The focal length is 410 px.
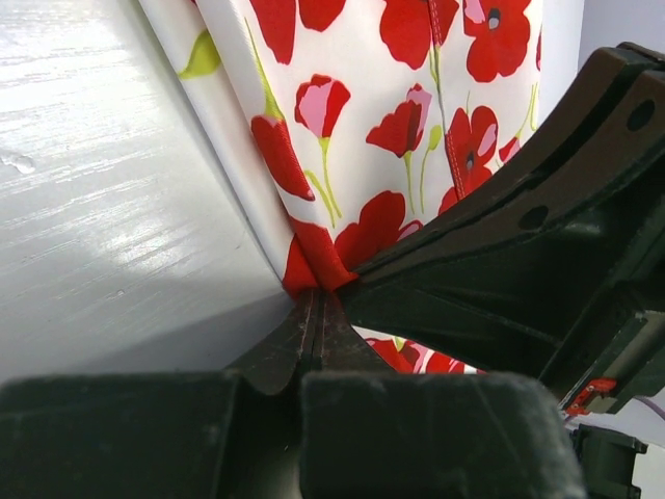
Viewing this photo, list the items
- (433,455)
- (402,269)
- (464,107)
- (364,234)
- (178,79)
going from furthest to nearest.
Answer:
(464,107), (364,234), (402,269), (178,79), (433,455)

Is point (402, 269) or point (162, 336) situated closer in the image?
point (162, 336)

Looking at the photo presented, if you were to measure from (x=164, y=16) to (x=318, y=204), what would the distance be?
0.07 meters

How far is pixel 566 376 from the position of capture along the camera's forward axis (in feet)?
0.40

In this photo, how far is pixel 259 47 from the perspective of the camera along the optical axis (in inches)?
4.26

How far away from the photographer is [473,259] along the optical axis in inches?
4.82

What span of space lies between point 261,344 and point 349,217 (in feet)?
0.24

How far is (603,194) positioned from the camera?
0.10 m

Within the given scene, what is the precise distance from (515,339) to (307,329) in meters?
0.07

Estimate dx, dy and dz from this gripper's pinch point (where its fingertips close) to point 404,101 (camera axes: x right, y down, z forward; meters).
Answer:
(0.036, -0.082, 0.024)

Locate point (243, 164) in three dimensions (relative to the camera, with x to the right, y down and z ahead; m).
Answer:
(-0.026, -0.025, 0.114)

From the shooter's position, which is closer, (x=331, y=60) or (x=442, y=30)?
(x=331, y=60)

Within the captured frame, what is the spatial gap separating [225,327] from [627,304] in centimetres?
11.0

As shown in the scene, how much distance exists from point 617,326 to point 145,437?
11.7 cm

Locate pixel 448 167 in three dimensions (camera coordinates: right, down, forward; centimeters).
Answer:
(5.9, -4.6, 21.3)

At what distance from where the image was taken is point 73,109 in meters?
0.08

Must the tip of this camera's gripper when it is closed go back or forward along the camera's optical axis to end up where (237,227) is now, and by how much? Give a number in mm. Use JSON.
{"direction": "back", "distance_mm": 30}

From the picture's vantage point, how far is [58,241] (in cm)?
8.2

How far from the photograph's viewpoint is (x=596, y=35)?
1.666 feet

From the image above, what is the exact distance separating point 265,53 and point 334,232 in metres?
0.06

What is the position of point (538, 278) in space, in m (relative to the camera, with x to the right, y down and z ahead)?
(0.060, 0.007, 0.119)

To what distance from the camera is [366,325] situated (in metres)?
0.15

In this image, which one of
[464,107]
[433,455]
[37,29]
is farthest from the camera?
[464,107]

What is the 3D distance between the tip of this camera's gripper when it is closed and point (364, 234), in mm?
34

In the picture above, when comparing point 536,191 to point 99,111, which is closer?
point 99,111

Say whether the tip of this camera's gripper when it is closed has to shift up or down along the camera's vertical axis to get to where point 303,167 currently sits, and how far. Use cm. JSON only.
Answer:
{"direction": "up", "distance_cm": 4.5}

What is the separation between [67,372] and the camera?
0.09 meters
